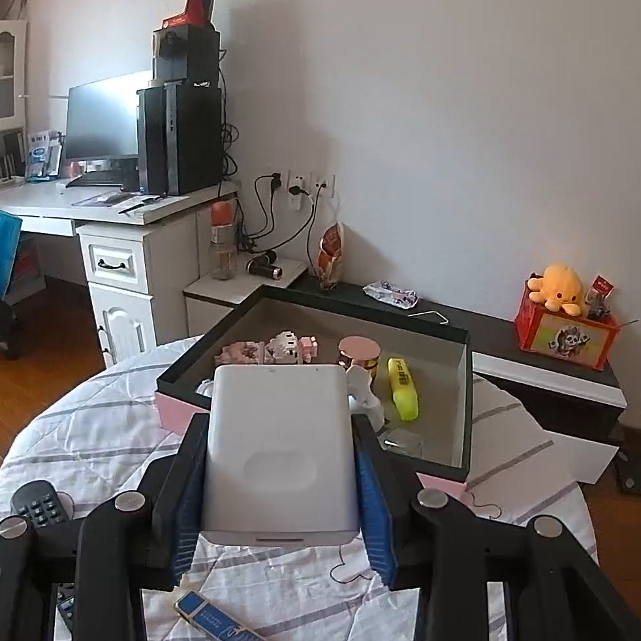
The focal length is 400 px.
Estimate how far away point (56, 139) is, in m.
1.71
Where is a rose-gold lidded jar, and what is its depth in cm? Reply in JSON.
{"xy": [359, 351], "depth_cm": 40.3}
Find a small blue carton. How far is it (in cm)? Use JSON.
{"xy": [230, 632], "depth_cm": 19.6}
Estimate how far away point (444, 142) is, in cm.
110.7
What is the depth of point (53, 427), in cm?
35.4
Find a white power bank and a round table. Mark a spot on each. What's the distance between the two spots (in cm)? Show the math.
White power bank: at (279, 452), depth ≈ 9.8 cm
Round table: at (542, 502), depth ≈ 28.3 cm
Difference across the image ≈ 27.5 cm
Depth difference = 28.3 − 9.8 = 18.5 cm
Distance = √(difference across the image² + depth difference²) = √(27.5² + 18.5²) = 33.1 cm
